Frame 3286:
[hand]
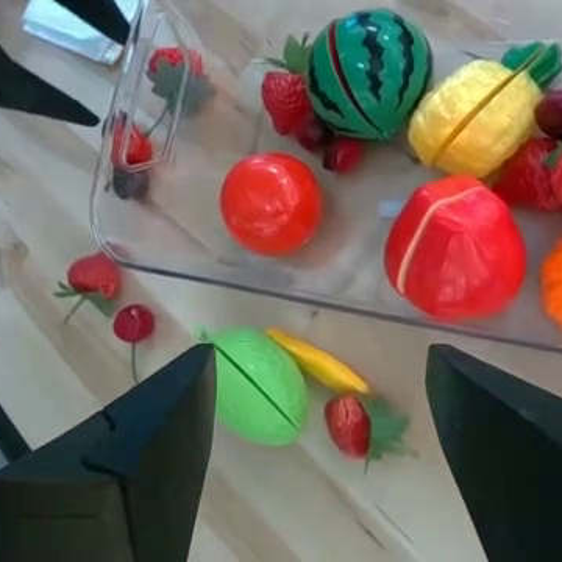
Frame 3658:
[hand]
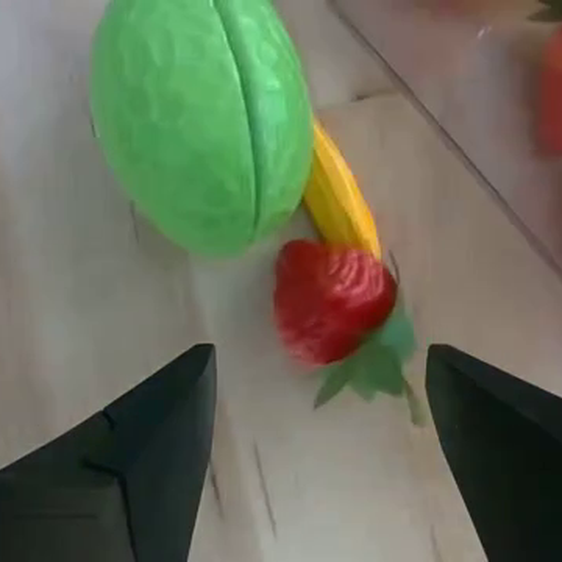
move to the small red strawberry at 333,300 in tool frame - 0 cm left, then 1 cm up, then 1 cm forward
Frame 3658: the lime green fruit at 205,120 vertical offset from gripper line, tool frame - 5 cm up
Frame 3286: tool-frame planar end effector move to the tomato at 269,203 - 2 cm left, then 0 cm up
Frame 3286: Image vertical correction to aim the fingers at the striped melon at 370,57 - up
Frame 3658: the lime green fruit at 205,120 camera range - 10 cm
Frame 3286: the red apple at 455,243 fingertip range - 12 cm
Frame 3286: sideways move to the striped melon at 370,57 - 3 cm right
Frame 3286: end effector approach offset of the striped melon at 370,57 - 17 cm
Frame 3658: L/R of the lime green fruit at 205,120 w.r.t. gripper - left
